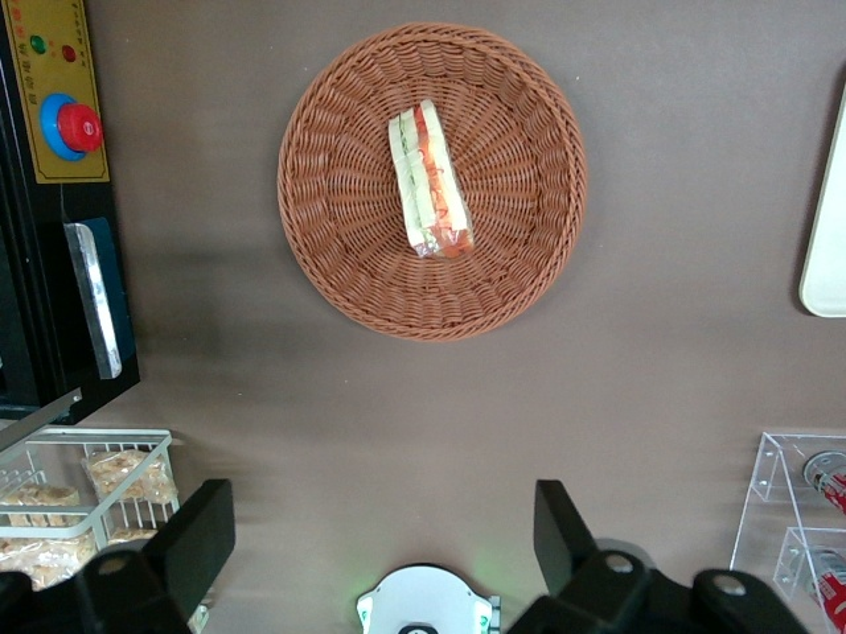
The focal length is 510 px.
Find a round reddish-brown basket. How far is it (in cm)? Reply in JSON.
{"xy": [329, 238], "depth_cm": 54.1}
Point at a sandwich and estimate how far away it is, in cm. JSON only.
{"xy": [428, 180], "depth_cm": 43.8}
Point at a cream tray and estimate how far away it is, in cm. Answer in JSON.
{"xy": [825, 251], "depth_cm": 52.2}
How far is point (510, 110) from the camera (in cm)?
49.3
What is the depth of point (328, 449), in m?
0.648
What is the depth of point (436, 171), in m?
0.440
